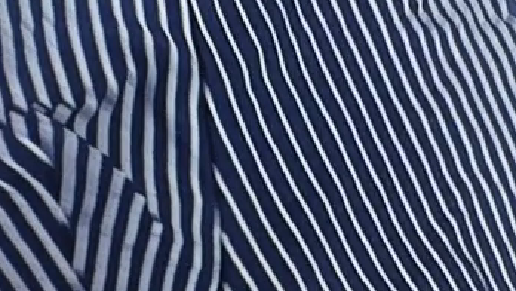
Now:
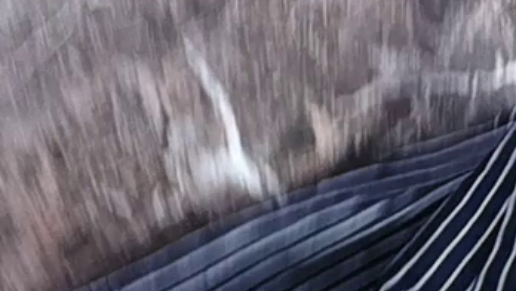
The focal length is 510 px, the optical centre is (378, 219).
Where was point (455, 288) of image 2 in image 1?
out of view
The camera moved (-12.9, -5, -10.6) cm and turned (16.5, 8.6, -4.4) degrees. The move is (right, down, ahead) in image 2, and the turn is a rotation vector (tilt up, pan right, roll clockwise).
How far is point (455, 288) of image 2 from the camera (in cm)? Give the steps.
Same point in image 1: out of view, so can't triangulate
Estimated depth ≈ 15.0 cm
